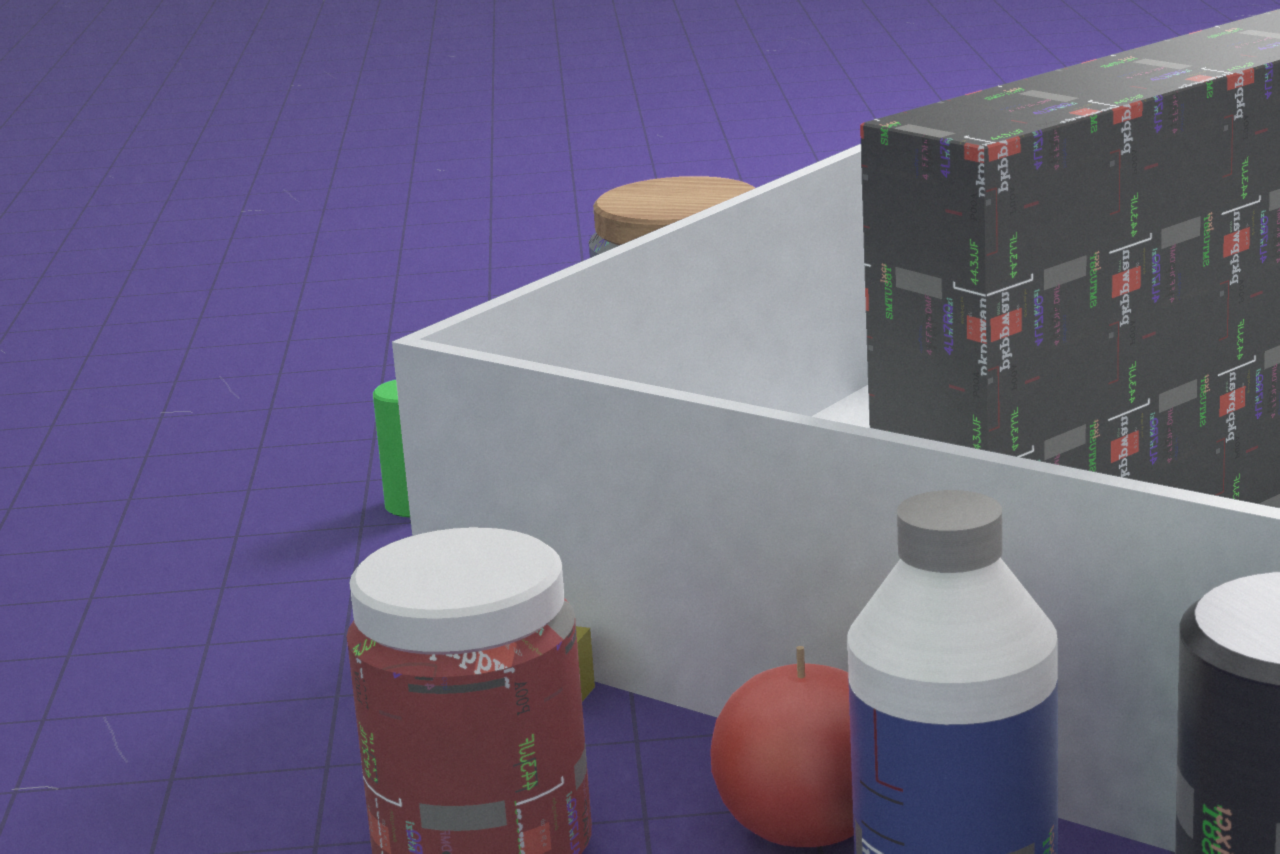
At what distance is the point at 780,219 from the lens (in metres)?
1.07

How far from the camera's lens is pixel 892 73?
1823 millimetres

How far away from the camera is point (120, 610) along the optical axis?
0.97 metres

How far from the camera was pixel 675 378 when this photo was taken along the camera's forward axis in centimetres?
103.1

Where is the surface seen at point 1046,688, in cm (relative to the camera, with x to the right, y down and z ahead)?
(11.7, 7.5, 68.2)

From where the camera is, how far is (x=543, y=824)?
2.423 feet

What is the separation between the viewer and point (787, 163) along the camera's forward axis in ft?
5.20

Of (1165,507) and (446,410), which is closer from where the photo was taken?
(1165,507)

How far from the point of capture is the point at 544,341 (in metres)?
0.95

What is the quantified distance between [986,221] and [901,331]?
2.38 inches

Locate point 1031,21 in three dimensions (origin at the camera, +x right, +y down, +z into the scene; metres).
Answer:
(0.325, -0.337, 1.975)

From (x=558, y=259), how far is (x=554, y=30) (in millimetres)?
706

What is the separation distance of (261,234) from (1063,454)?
78.8 centimetres

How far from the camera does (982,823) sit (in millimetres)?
683

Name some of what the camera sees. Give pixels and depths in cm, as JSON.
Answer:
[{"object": "jar", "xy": [468, 697], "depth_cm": 71.4}]

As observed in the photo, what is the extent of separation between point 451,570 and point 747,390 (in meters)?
0.36

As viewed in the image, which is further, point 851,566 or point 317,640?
point 317,640

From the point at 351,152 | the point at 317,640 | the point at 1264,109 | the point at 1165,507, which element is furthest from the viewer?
the point at 351,152
